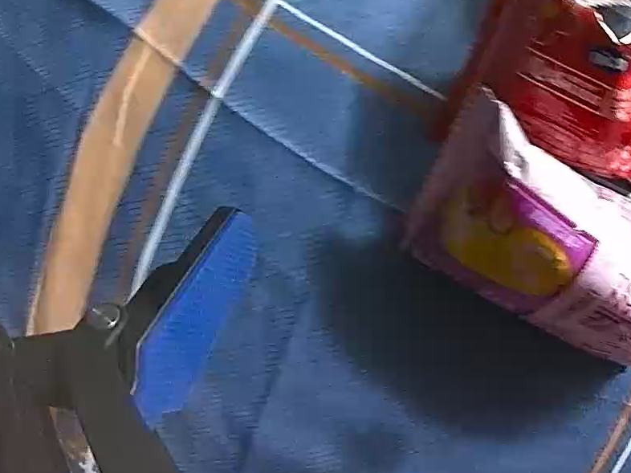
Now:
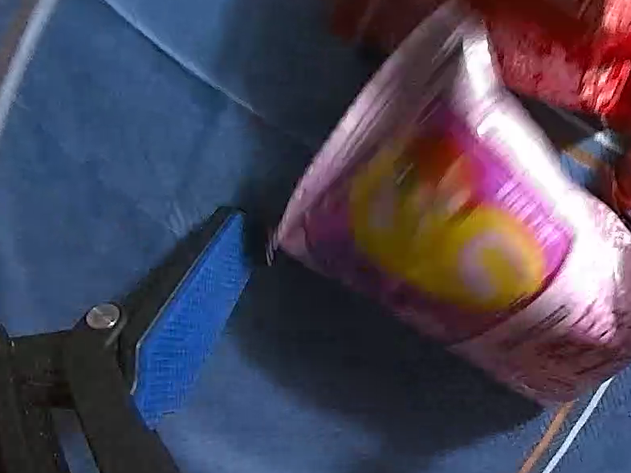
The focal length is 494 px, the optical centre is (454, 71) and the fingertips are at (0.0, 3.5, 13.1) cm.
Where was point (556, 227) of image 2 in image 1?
[579, 236]
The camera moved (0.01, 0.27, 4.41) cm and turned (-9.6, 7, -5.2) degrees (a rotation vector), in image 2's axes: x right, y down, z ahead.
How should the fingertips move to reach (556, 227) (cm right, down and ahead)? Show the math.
Same point in image 1: (579, 236)
Lens distortion: too large to triangulate
Depth ~ 8.7 cm
Right of the camera ~ 1.9 cm
Down from the camera ~ 2.9 cm
Offset = (right, down, depth) - fingertips = (1.9, 2.9, 8.7) - (0.0, 3.5, 13.1) = (1.9, -0.6, -4.4) cm
Between the fingers? maybe
